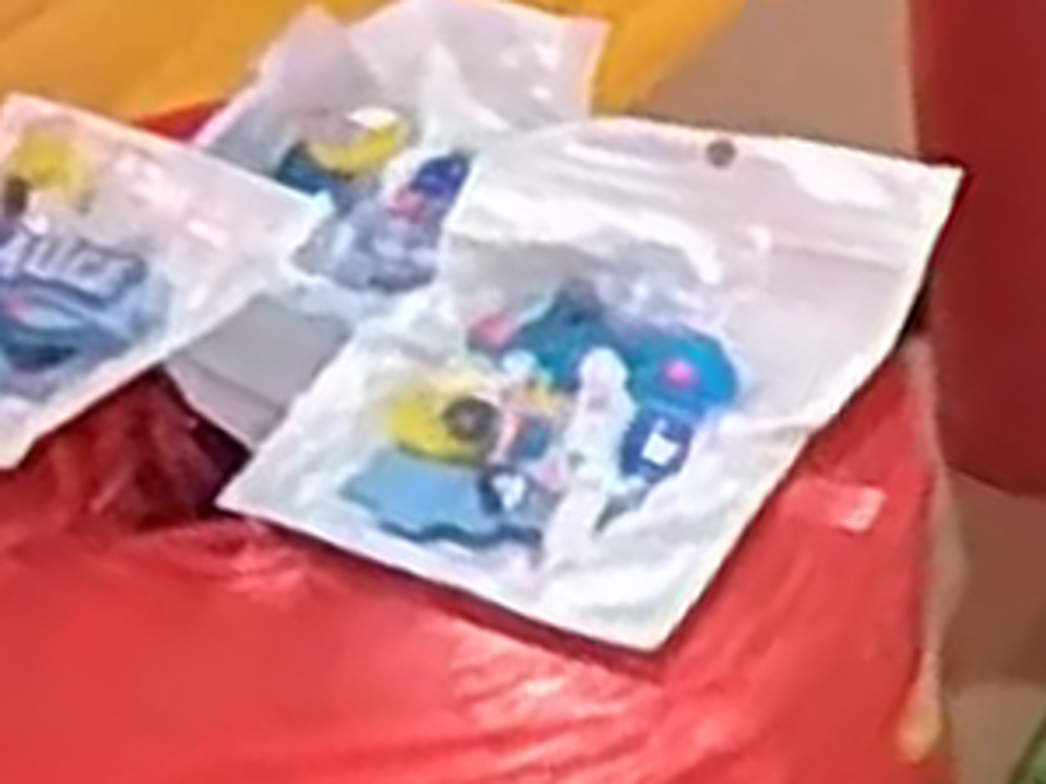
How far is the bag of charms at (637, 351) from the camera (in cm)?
62.7
